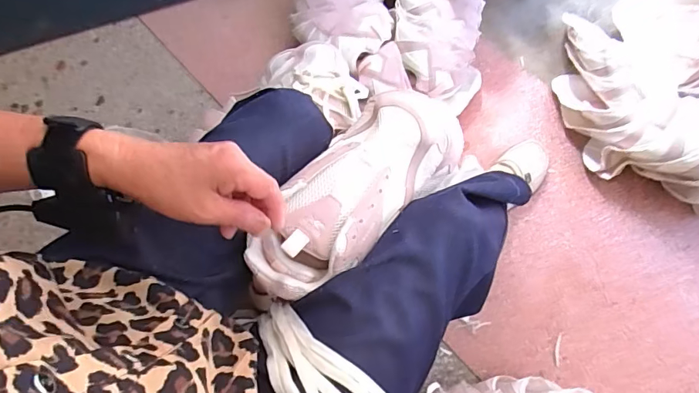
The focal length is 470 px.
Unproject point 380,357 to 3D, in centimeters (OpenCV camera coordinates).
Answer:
(2.6, 13.5, 39.2)

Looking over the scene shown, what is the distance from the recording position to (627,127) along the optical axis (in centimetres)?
78.3

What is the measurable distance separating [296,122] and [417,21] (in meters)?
0.483

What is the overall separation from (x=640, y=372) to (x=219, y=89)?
95.4cm

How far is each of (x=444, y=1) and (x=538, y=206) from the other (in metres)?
0.417

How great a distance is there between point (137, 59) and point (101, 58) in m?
0.086

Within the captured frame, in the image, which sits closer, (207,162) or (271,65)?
(207,162)

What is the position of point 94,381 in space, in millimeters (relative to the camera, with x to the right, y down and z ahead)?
(-129, 93, 235)

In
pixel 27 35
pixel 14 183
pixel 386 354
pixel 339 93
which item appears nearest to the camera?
pixel 14 183

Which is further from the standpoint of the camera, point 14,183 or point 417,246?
point 417,246

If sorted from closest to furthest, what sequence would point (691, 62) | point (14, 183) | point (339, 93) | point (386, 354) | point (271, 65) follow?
point (14, 183)
point (386, 354)
point (339, 93)
point (271, 65)
point (691, 62)

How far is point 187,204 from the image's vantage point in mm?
321

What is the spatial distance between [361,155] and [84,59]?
0.846 meters

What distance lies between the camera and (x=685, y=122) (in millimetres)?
729

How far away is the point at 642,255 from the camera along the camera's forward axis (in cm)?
83.3

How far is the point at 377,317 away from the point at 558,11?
2.994 ft

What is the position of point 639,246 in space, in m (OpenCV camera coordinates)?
(0.523, 0.090, 0.838)

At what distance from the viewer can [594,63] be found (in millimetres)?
837

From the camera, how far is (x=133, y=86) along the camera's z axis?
39.41 inches

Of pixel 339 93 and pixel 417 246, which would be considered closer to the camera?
pixel 417 246

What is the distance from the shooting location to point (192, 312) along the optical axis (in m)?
0.370

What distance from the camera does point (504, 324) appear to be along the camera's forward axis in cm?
81.3

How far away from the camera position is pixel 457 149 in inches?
20.42
